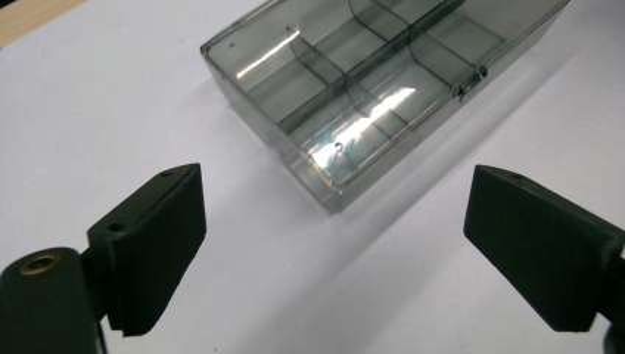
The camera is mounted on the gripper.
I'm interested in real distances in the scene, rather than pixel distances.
### How much is the distance from pixel (146, 279) to pixel (46, 134)?
approx 23.2 centimeters

### So which is further, pixel (497, 22) or pixel (438, 145)?
Pixel (497, 22) is the farther one.

### What's the distance to pixel (164, 266) from the camera position?
Close to 7.7 centimeters.

### Which is at a greater distance from the camera, pixel (441, 46) or pixel (146, 279)?
The farther one is pixel (441, 46).

